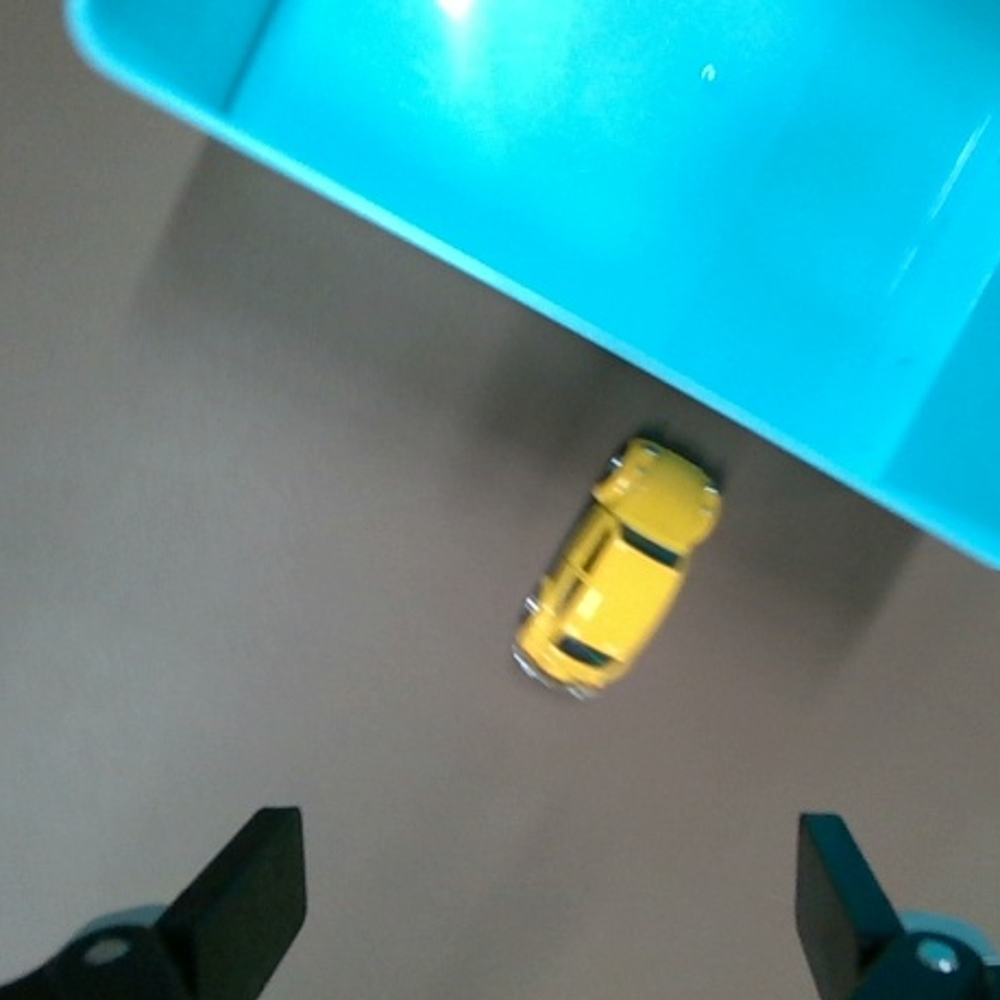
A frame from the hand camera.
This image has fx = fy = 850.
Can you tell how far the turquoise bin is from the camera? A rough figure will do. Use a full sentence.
The range from the camera to the turquoise bin is 14 inches.
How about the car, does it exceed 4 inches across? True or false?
False.
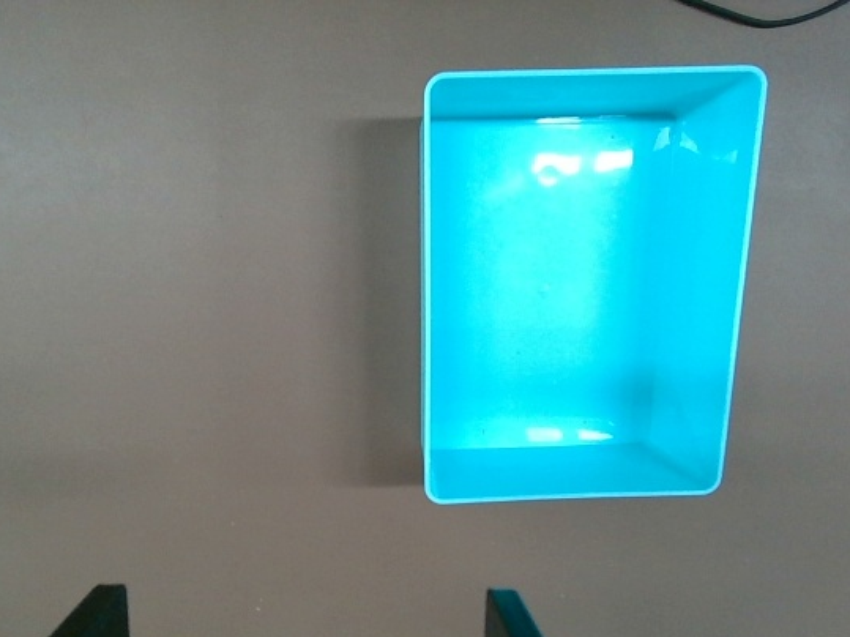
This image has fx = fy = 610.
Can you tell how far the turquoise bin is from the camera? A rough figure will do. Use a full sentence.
The range from the camera to the turquoise bin is 21 inches.
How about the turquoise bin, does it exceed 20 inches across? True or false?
False.
